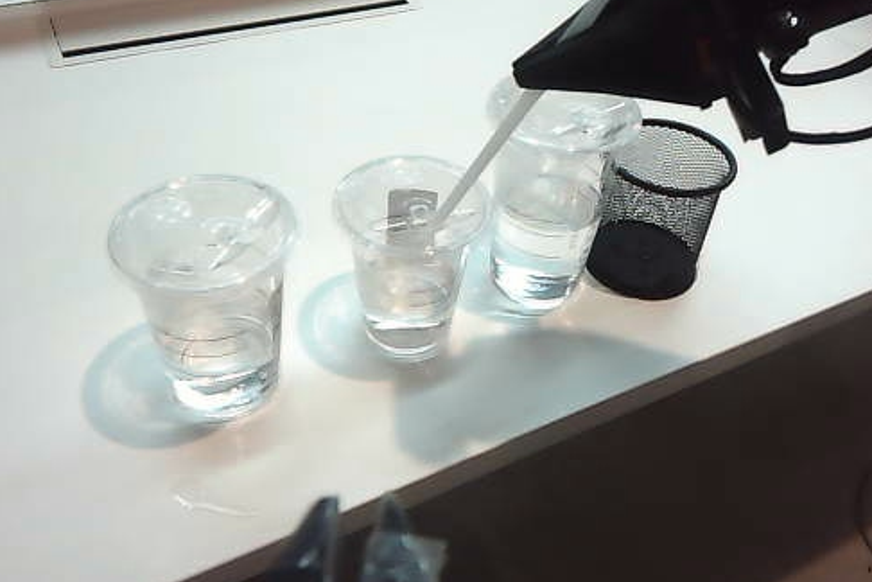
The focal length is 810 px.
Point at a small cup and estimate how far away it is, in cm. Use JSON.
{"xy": [201, 245], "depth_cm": 42.3}
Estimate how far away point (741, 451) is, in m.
1.362
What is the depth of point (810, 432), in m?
1.404
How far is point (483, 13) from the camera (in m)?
0.942
